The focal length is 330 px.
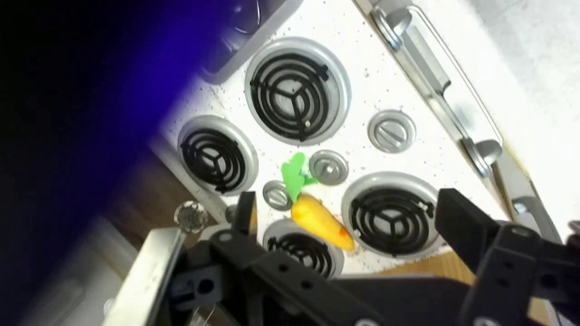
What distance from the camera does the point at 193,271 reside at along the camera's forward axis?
0.10 m

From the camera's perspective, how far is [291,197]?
476mm

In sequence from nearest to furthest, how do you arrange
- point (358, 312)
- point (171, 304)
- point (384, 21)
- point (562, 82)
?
1. point (358, 312)
2. point (171, 304)
3. point (384, 21)
4. point (562, 82)

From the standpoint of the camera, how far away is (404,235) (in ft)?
1.43

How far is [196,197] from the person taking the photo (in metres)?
0.56

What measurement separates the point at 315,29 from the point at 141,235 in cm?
37.4

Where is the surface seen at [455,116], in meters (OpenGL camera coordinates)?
(0.233, 0.066, -0.468)

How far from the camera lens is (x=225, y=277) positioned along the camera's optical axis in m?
0.11

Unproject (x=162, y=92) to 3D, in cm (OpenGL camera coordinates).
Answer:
(-18.2, 10.2, -47.7)

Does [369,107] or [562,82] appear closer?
[369,107]

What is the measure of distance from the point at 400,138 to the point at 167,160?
0.37m

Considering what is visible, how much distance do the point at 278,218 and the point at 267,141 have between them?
5.19 inches

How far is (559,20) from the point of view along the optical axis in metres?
0.70

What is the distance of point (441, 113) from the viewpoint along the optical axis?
385 mm

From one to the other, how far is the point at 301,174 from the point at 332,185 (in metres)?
0.04

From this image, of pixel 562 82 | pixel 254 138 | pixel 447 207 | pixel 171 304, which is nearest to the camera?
pixel 171 304

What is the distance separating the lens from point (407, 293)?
8.7 cm

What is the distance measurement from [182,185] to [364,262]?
1.046 ft

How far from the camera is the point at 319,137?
416 millimetres

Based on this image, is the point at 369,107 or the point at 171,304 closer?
the point at 171,304

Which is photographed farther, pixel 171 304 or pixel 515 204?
pixel 515 204

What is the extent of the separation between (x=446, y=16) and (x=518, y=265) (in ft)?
2.72

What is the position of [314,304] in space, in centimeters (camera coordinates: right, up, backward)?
(0.6, -3.3, -7.6)
